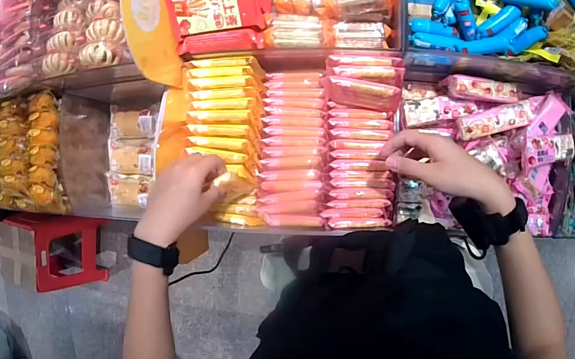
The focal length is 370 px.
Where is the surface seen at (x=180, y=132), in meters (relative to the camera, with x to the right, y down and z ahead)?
(-0.150, -0.067, 0.498)

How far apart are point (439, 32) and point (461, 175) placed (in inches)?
9.04

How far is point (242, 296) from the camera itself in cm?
141.0

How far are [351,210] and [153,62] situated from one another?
337mm

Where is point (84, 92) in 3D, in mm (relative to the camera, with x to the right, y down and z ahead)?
(-438, -194, 690)

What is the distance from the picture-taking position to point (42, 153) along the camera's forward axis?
58.9 centimetres

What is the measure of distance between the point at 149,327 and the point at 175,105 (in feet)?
0.986

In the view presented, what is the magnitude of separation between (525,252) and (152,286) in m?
0.386

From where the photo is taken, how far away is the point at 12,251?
112.3 centimetres

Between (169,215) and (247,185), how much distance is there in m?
0.144

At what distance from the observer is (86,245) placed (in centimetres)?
136.6

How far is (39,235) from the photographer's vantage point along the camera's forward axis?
1114 mm

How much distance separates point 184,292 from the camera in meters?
1.451

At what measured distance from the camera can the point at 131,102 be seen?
2.429 ft

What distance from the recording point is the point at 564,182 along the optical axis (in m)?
0.469

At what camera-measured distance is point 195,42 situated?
460 millimetres

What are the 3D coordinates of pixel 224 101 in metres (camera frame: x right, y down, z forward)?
(-0.085, -0.107, 0.487)
